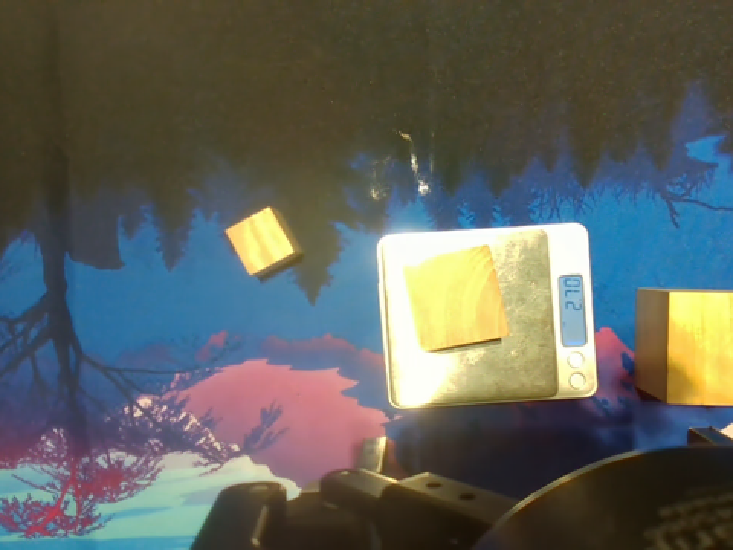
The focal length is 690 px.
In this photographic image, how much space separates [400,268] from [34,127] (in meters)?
0.241

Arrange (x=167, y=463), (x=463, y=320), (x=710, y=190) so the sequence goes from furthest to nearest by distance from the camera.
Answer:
(x=167, y=463)
(x=710, y=190)
(x=463, y=320)

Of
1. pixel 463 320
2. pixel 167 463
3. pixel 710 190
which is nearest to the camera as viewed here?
pixel 463 320

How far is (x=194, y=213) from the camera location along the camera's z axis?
17.14 inches

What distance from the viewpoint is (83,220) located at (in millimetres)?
440

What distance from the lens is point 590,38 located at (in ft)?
1.362

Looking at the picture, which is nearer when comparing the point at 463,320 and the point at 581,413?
the point at 463,320

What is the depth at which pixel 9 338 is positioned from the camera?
0.445 m

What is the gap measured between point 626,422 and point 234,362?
246 millimetres

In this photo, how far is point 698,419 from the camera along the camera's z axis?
414mm

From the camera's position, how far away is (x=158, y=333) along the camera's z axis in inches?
17.25

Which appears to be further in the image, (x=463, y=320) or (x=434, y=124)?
(x=434, y=124)

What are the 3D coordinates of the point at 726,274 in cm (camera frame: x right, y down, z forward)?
(22.1, 0.0, 41.2)

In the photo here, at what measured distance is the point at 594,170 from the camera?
416 millimetres

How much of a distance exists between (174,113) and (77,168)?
2.71 inches

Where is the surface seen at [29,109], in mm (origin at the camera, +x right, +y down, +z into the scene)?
(-205, -101, 441)

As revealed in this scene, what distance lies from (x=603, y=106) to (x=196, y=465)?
33.5 centimetres

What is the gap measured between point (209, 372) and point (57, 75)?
204 mm

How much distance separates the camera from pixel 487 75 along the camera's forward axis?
1.379ft

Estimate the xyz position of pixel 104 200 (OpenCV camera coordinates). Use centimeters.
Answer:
(-16.0, -4.6, 43.9)

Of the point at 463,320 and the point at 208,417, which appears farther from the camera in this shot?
the point at 208,417

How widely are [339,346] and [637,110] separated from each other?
0.233 meters

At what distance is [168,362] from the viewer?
438mm
